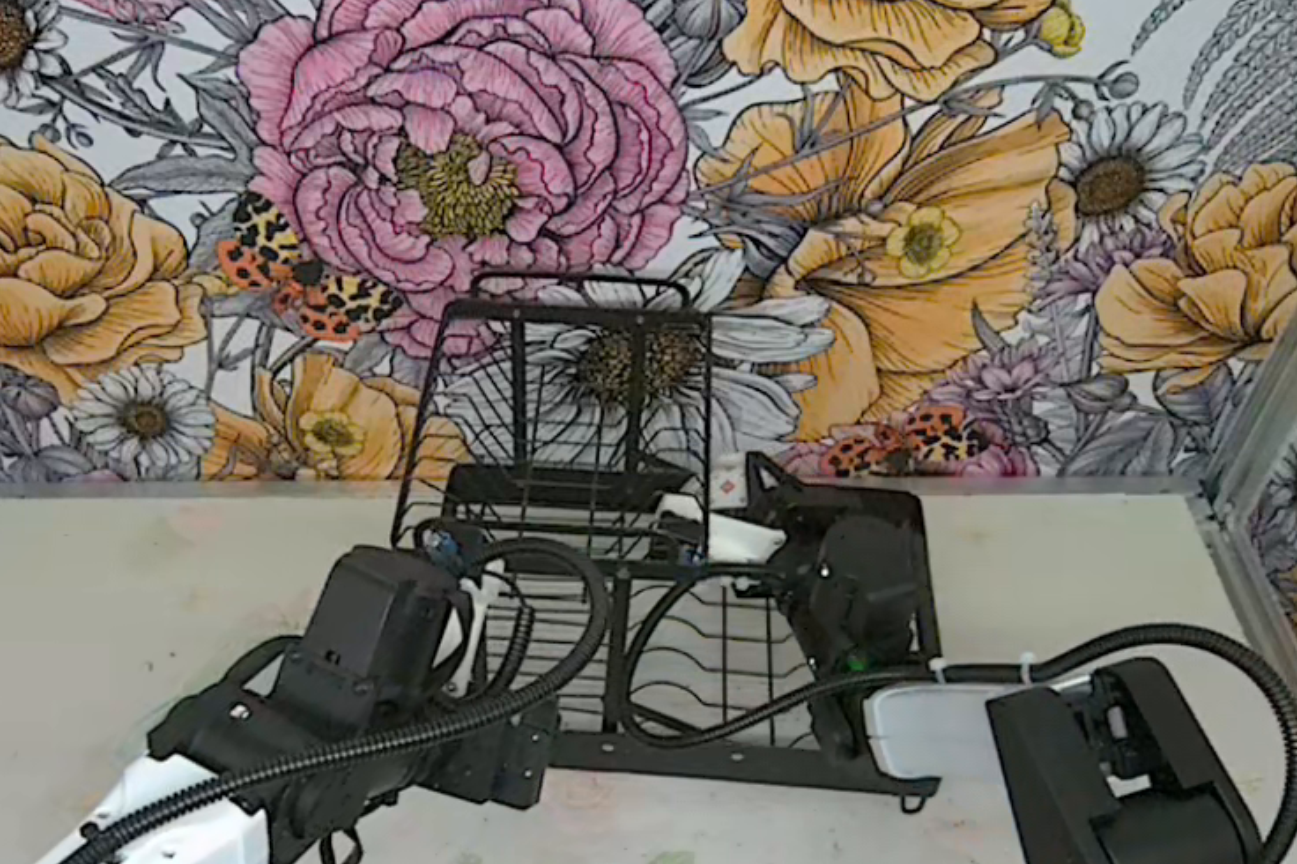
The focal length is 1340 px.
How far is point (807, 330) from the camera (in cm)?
114.6
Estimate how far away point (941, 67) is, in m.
0.97
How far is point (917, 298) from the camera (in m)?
1.12
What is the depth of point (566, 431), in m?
1.24
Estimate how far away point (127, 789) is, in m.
0.55
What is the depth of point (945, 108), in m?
1.00
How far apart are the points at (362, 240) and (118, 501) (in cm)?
37.7
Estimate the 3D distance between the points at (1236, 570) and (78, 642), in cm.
104.0
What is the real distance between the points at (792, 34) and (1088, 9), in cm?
20.7
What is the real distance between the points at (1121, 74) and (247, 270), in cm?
68.5
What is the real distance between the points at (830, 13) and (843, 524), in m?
0.37
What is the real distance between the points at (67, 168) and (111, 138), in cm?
4.9
